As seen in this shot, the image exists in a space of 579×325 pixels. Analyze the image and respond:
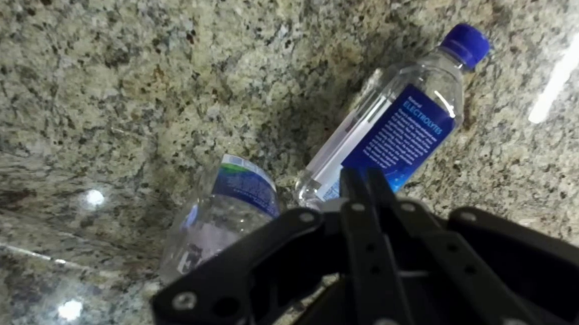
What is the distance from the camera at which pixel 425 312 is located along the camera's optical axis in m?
0.08

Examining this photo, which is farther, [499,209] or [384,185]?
[499,209]

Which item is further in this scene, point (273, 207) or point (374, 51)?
point (374, 51)

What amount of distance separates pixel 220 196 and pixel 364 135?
0.361 ft

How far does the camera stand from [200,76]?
30.0cm

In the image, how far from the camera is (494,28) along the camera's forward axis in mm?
292

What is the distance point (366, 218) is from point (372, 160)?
143 millimetres

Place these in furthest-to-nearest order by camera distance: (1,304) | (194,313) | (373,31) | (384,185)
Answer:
(373,31) > (1,304) > (384,185) > (194,313)

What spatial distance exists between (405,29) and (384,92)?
68 millimetres

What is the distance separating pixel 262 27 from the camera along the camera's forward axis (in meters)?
0.29

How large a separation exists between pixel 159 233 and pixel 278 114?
135mm

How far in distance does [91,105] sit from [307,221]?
26.1 centimetres

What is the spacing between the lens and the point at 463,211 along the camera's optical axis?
4.85 inches

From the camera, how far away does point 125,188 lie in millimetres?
332

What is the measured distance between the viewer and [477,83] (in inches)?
12.10

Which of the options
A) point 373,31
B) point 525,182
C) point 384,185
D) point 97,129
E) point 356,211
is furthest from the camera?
point 525,182

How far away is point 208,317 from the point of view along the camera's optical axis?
0.09m

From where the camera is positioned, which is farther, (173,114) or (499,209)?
(499,209)

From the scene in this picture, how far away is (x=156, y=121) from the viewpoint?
0.31m

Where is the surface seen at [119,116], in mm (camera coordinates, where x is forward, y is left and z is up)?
(310, 141, 38)

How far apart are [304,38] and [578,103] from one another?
24.6 cm

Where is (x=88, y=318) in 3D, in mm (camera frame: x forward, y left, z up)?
(235, 126, -98)

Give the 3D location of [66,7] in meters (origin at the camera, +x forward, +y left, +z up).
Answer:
(0.280, 0.167, 0.117)
